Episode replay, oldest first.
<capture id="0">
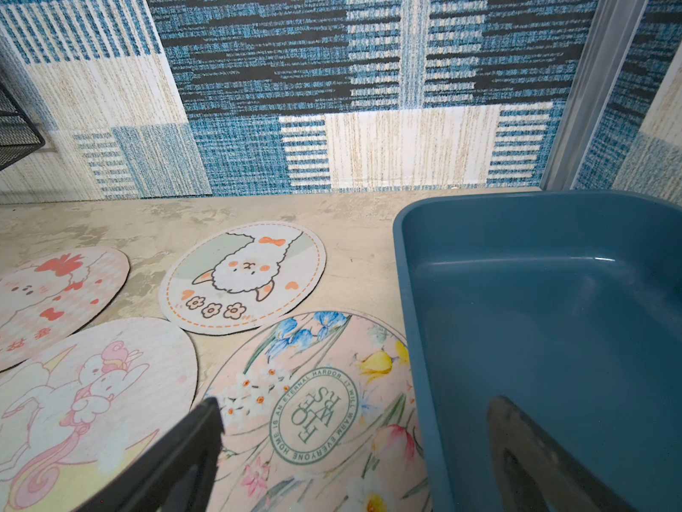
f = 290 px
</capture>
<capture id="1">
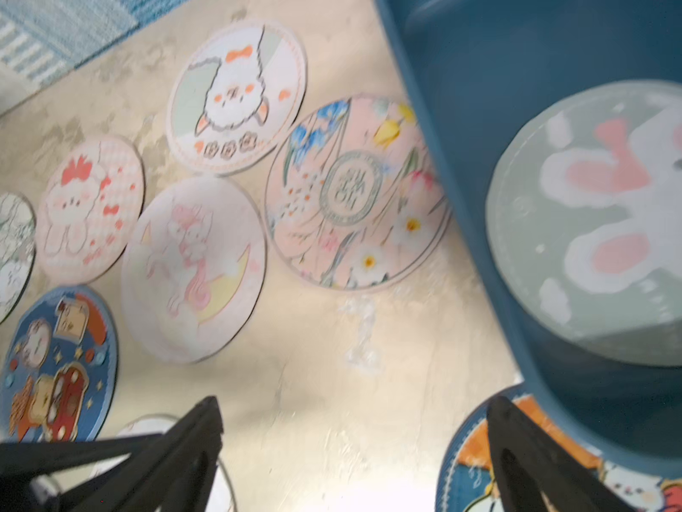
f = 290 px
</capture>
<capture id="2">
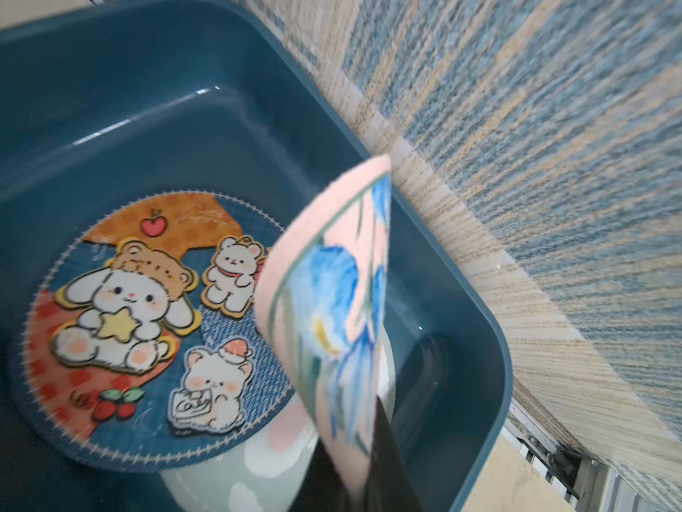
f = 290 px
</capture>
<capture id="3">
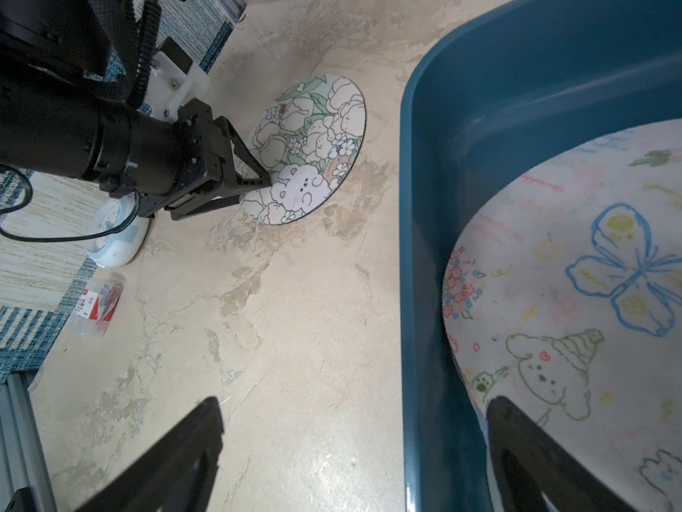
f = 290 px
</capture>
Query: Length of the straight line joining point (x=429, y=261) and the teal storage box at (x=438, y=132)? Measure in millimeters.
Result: 99
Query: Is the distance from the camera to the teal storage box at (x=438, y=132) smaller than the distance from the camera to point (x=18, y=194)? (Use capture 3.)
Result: yes
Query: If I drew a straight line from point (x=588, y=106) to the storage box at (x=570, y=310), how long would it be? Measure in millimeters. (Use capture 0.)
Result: 281
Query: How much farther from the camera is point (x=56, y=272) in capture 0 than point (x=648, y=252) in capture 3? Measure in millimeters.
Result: 232
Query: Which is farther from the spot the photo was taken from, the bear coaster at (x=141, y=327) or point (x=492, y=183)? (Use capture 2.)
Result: bear coaster at (x=141, y=327)
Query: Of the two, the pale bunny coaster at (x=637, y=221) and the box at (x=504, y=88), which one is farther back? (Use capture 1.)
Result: box
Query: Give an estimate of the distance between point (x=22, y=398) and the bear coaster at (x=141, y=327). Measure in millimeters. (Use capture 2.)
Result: 60
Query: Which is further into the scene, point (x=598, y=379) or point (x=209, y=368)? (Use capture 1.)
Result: point (x=209, y=368)
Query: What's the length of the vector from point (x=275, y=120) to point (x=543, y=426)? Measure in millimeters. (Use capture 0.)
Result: 455
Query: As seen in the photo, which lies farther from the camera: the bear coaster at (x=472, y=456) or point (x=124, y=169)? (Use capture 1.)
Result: point (x=124, y=169)
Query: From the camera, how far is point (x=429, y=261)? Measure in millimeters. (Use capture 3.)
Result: 170
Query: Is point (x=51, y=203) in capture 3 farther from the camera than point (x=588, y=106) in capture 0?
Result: yes
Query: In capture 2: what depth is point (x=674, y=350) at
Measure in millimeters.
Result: 154
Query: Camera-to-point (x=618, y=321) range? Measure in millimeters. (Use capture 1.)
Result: 179
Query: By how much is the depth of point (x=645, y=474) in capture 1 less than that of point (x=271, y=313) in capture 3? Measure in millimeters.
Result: 171
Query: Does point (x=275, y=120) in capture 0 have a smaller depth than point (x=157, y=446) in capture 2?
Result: no
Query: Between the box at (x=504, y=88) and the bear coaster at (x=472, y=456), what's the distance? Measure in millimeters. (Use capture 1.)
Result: 261
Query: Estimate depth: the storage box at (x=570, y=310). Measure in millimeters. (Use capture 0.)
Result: 247
